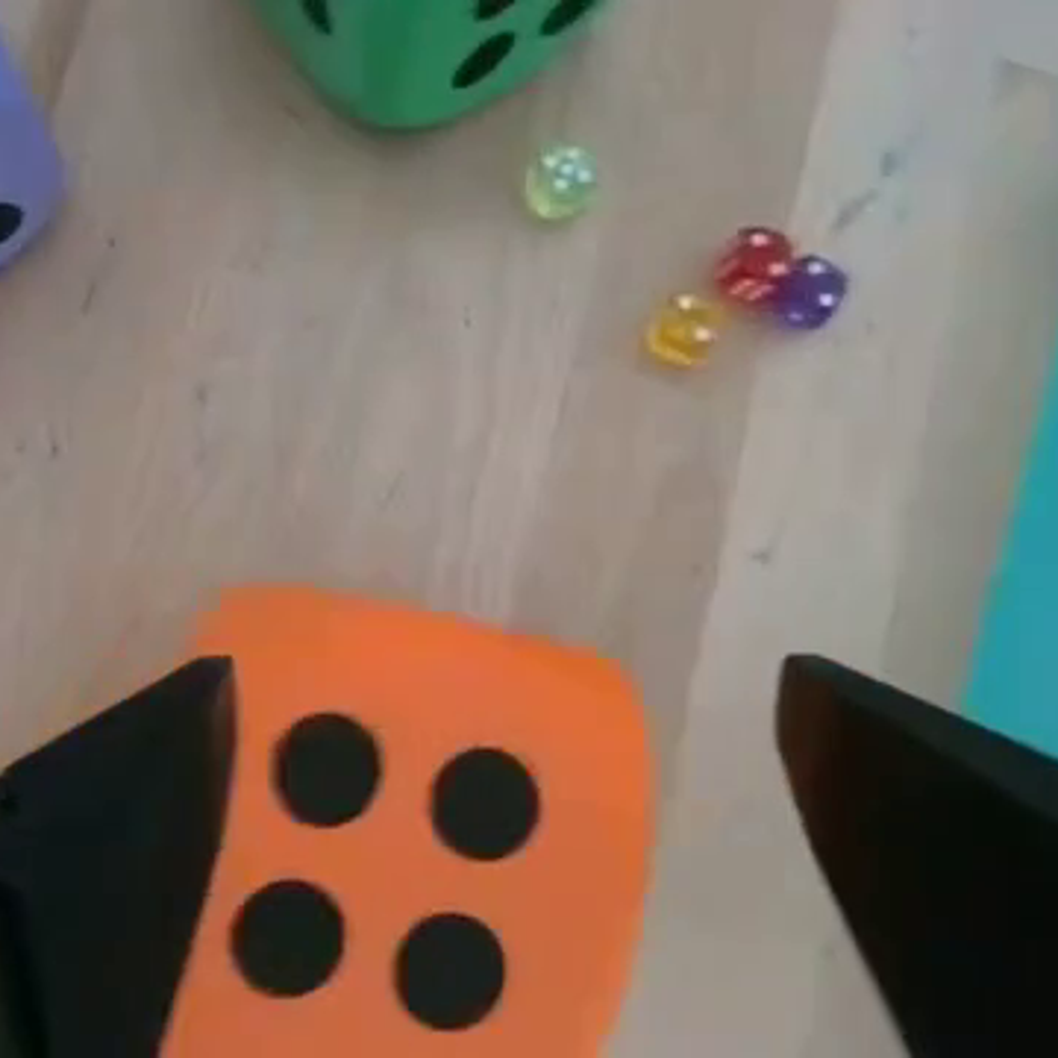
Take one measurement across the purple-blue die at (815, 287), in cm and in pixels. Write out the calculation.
Actual span ~ 1.7 cm
Opposite edges: (790, 325), (831, 264)
Span in pixels = sqrt((831 - 790)**2 + (325 - 264)**2) = 73 px
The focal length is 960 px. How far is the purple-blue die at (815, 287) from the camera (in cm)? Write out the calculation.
Depth = focal length * actual span / span in pixels = 960 * 1.7 / 73 = 22.4 cm
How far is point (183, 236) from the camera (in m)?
0.23
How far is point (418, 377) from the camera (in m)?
0.24
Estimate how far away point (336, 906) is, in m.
0.15
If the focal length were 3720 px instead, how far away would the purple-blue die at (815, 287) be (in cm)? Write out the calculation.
Depth = focal length * actual span / span in pixels = 3720 * 1.7 / 73 = 86.6 cm
